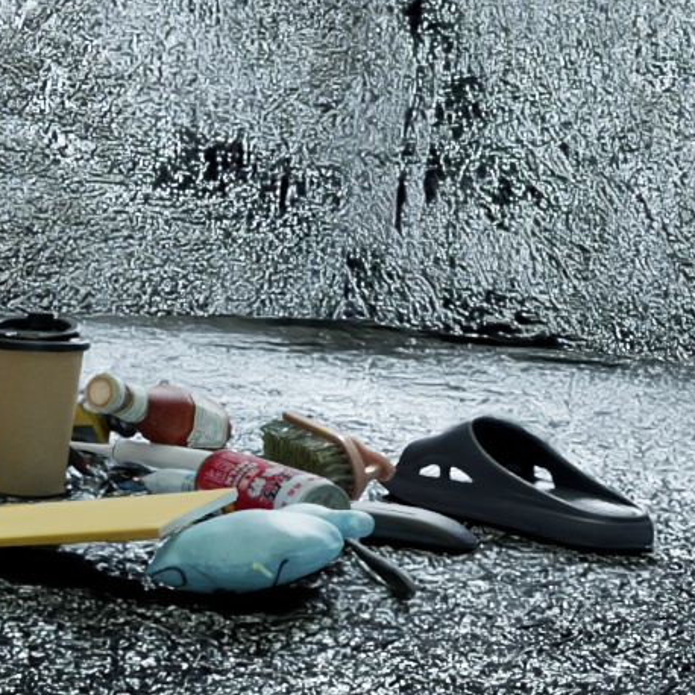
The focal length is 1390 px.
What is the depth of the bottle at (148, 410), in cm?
126.6
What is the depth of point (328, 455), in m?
1.158
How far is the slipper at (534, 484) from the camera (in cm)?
114.1
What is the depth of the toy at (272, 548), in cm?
86.5
